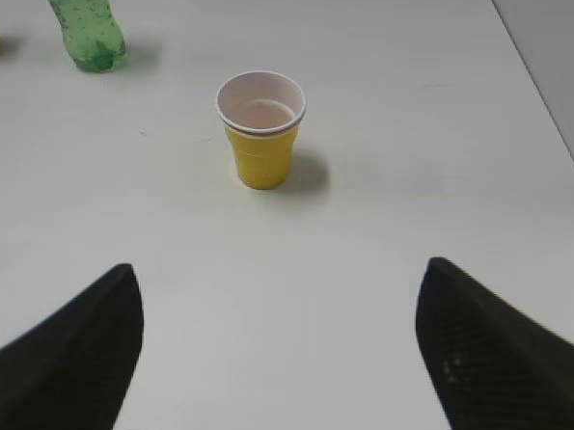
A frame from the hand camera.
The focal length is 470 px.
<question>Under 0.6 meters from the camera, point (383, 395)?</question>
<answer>yes</answer>
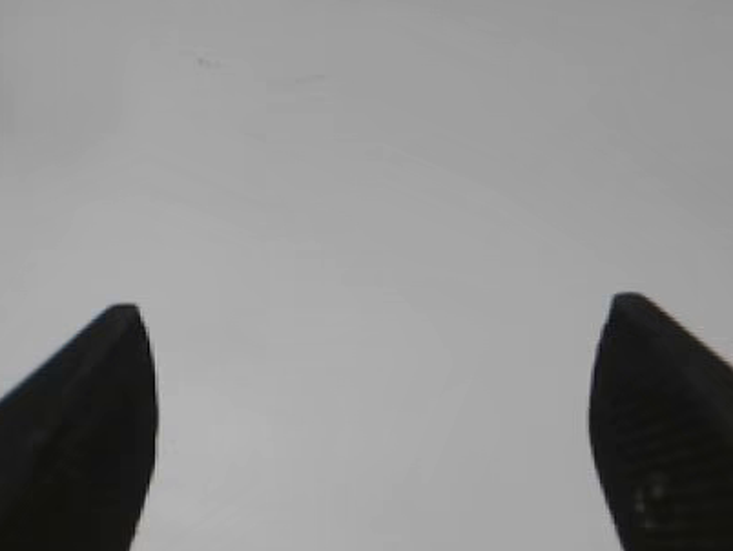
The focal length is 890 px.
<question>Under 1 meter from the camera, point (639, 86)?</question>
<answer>yes</answer>
